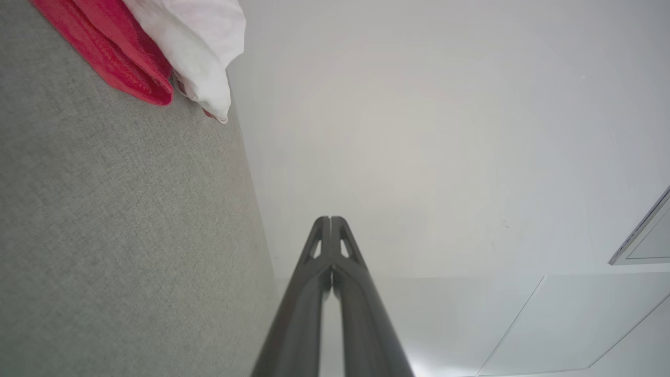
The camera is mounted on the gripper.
[request] How far is the spot at 270,299 from where the picture was taken? Answer in a sentence.
[reply] In camera coordinates, the spot at 270,299 has a depth of 379 millimeters.
[request] What depth does the camera see the spot at 45,179 at? Answer in a sentence.
[reply] The depth of the spot at 45,179 is 100 millimeters.
[request] Distance, the spot at 270,299 to the spot at 45,179? Answer in a sentence.
[reply] The spot at 45,179 lies at a distance from the spot at 270,299 of about 331 millimeters.
